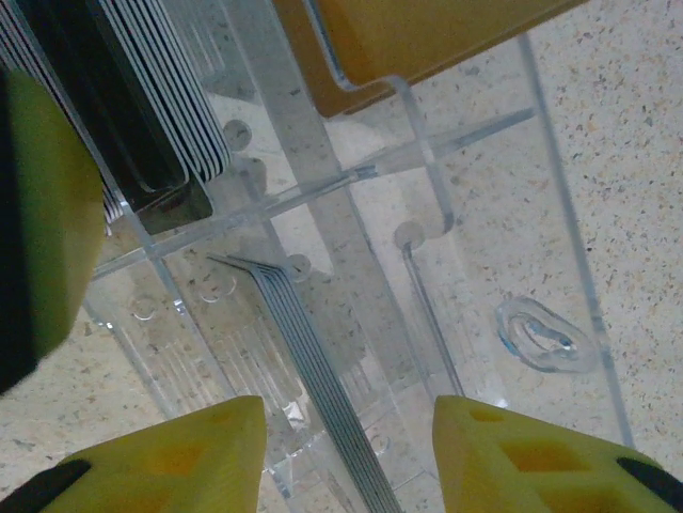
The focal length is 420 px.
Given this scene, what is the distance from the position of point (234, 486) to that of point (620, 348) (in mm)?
223

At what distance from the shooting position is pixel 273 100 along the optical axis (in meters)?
0.15

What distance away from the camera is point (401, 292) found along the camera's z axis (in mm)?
172

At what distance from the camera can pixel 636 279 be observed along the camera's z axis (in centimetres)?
21.6

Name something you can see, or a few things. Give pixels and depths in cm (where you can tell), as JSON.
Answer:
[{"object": "tray wall", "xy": [555, 214], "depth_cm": 19.4}, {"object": "tan card", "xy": [427, 43]}]

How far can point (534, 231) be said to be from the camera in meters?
0.19

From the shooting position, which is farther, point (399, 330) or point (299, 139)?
point (399, 330)

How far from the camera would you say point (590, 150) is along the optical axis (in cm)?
19.5

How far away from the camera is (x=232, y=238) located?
149mm

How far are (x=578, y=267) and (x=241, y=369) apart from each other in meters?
0.16

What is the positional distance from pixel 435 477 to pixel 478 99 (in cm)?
16.9

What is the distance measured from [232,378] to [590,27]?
0.22 metres

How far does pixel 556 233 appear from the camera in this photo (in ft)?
0.64

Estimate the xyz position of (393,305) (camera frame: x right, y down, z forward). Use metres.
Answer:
(0.021, 0.018, 0.172)

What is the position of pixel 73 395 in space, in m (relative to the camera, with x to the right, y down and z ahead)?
(-0.093, 0.046, 0.142)

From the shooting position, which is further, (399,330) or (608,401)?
(608,401)

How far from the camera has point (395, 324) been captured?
173mm

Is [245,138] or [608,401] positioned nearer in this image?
[245,138]
